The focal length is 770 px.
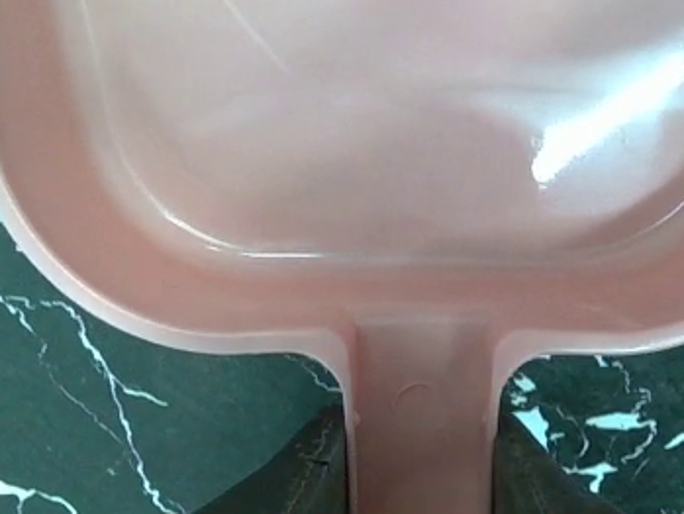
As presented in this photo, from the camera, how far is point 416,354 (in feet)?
0.429

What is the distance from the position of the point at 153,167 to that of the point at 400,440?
0.070 metres

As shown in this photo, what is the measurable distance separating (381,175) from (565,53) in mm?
40

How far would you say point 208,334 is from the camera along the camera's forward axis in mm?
130

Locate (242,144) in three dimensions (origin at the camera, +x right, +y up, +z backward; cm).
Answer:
(-1.8, 2.1, -15.0)

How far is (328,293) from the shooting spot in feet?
0.475

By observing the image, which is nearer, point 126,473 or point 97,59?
point 97,59

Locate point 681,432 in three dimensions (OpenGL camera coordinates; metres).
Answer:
(0.081, -0.042, -0.174)

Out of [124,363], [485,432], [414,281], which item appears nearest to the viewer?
[485,432]

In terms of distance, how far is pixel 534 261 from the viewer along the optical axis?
14.8 centimetres

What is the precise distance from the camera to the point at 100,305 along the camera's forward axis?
0.432 feet

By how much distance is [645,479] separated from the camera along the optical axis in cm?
17.9

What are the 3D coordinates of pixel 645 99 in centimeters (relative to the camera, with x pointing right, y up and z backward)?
(5.6, 2.9, -14.0)

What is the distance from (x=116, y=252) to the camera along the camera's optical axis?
0.468ft

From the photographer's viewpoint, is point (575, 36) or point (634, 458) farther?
point (634, 458)

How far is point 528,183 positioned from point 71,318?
0.102m

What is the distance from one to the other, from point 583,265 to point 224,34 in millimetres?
79

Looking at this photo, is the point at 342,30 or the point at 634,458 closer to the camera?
the point at 342,30

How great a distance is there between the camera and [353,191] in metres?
0.150

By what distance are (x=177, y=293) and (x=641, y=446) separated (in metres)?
0.114

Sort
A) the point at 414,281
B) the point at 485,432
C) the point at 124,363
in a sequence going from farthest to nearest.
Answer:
the point at 124,363, the point at 414,281, the point at 485,432

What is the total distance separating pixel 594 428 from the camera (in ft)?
0.573
